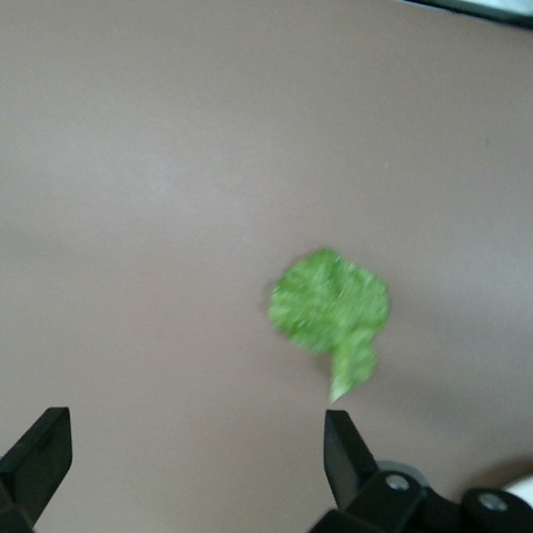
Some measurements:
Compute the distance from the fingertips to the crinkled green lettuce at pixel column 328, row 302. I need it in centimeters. 34.6
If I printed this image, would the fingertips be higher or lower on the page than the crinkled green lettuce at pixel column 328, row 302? lower
